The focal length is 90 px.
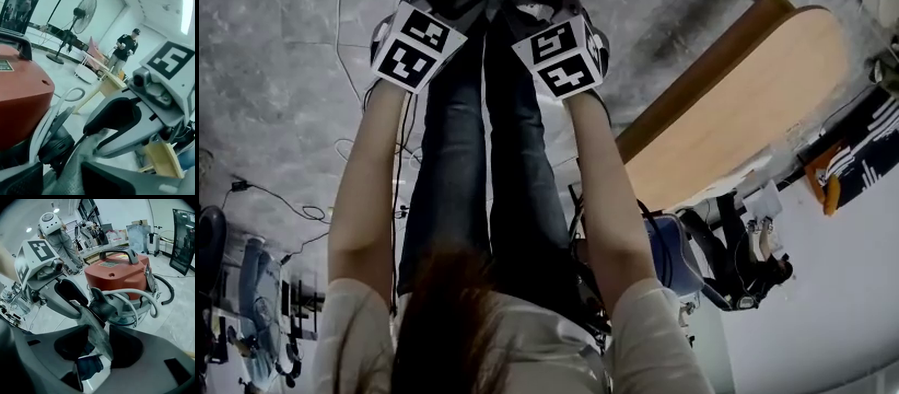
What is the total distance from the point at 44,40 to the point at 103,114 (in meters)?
2.456

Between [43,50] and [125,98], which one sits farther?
[43,50]

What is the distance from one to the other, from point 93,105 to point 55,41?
75.56 inches

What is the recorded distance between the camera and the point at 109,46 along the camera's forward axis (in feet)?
10.961

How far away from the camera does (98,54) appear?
249.6 cm

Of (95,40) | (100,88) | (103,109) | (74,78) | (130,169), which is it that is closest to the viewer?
(103,109)

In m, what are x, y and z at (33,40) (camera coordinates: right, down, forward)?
(-1.273, -1.362, 1.618)

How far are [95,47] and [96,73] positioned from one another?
0.838 metres

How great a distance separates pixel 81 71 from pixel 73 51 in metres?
1.267

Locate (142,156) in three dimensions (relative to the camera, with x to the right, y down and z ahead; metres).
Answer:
(0.697, 0.787, 1.187)

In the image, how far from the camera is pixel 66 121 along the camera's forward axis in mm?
707

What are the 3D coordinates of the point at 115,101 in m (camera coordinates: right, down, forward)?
(0.031, 0.007, 0.164)

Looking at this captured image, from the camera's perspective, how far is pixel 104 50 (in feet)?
10.846

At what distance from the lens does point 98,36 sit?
10.054ft

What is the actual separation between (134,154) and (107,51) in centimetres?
332.6

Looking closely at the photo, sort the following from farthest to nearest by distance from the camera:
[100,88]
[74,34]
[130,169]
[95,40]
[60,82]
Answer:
[95,40] > [74,34] > [60,82] > [130,169] > [100,88]

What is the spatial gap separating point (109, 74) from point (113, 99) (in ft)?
1.777

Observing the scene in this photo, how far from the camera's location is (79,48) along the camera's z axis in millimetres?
2861

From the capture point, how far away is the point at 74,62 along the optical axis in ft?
9.466

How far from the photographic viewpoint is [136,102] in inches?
6.06

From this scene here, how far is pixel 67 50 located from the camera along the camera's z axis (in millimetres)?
2433

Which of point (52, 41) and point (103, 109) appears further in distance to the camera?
point (52, 41)
